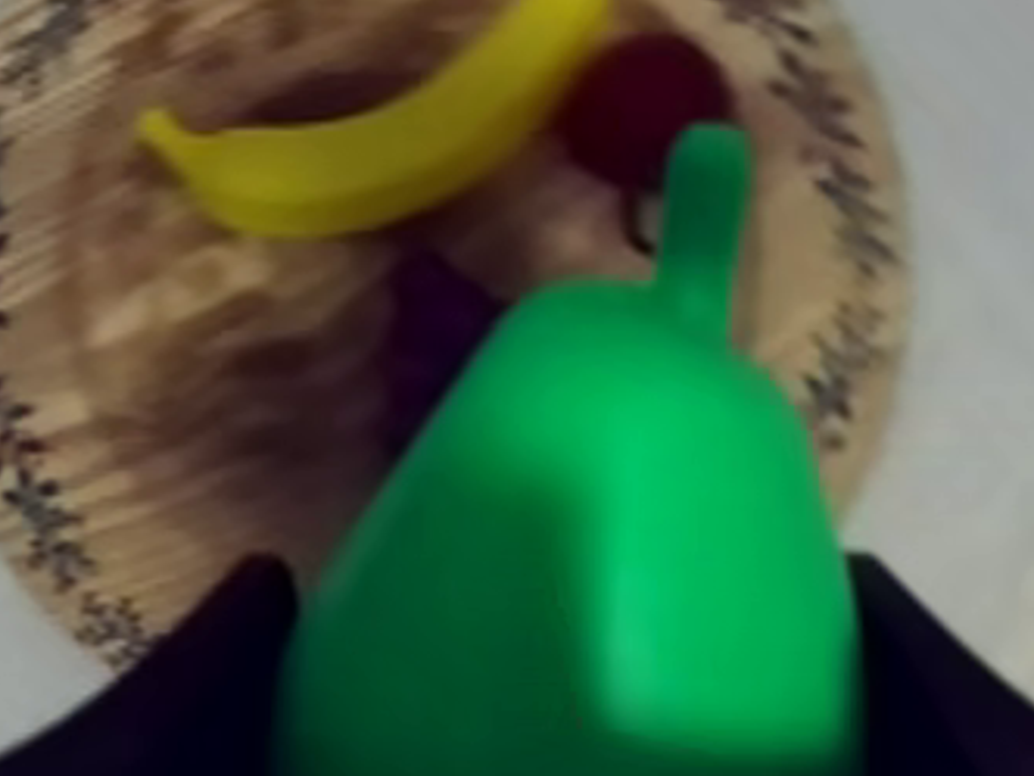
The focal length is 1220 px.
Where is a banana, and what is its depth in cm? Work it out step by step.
Location: (334, 176)
Edge pixels: (194, 196), (599, 34)
Span in the image = sqrt((599 - 194)**2 + (196 - 34)**2) = 436 px
Physical span ~ 12.5 cm
Depth = focal length * physical span / span in the image = 1220 * 12.5 / 436 = 35.0 cm
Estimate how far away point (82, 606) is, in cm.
33.1
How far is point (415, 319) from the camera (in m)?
0.324
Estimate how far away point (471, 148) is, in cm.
33.1
